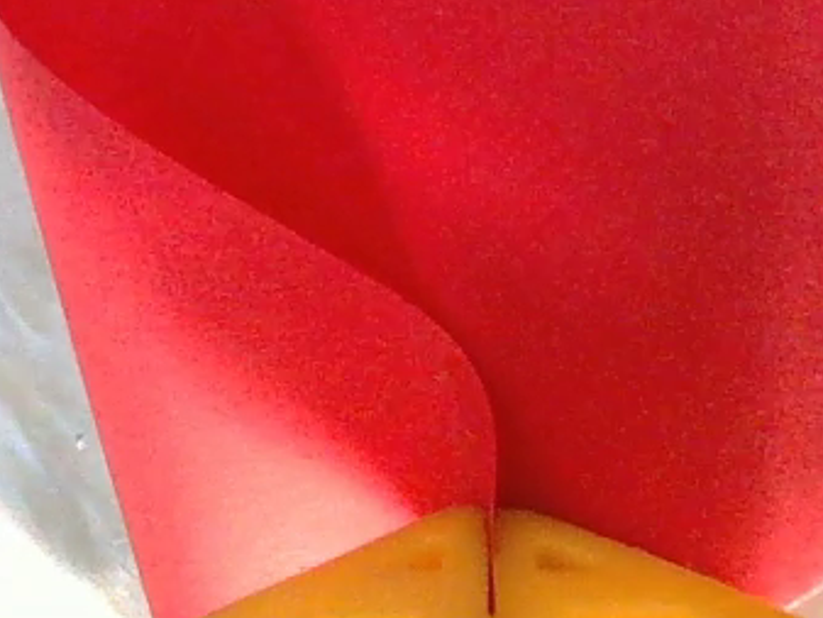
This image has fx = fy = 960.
the red sheet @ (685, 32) left-right offset from the gripper axis = 13 millimetres right
gripper-frame vertical shift to the red sheet = 54 millimetres up
the red sheet depth estimate = 66 millimetres
